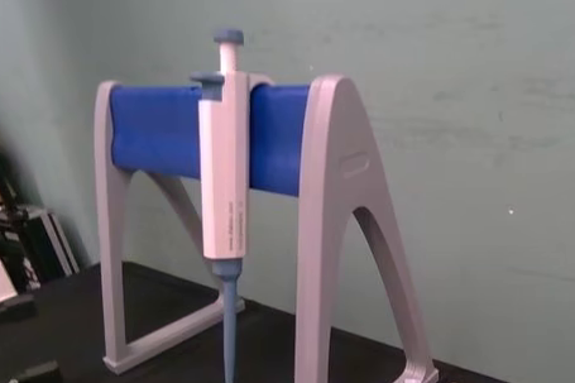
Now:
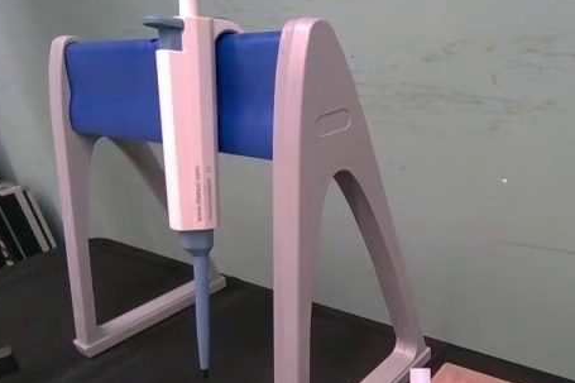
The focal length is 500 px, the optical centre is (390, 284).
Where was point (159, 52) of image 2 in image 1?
[202, 102]
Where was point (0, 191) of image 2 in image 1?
[29, 214]
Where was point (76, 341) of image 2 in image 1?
[106, 359]
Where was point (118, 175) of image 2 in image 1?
[141, 200]
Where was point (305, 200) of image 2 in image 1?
[327, 233]
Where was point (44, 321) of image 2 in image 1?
[76, 339]
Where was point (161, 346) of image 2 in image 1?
[185, 365]
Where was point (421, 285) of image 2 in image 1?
[430, 309]
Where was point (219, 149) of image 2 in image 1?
[250, 186]
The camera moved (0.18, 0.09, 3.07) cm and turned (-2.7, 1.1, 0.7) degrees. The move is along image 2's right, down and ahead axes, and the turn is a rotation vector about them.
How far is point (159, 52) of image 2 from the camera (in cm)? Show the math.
In image 1: (202, 102)
Lens distortion: small
Corrected for the turn = (202, 102) rotated by (2.7, -1.1, -0.7) degrees = (185, 76)
Parallax in x = 185 − 159 = 26 px
Pixels from centre = 185 − 390 = -205 px
Depth = (focal length × move right − pixels from centre × move ahead) ÷ parallax = (500 × 0.18 − (-205) × 3.07) ÷ 26 = (90 − (-629.35)) ÷ 26 = 719.35 ÷ 26 = 27.7 cm
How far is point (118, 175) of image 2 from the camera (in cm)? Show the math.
In image 1: (141, 200)
Lens distortion: small
Corrected for the turn = (141, 200) rotated by (2.7, -1.1, -0.7) degrees = (125, 178)
Parallax in x = 125 − 118 = 7 px, too small to triangulate
Depth ≈ 114.7 cm
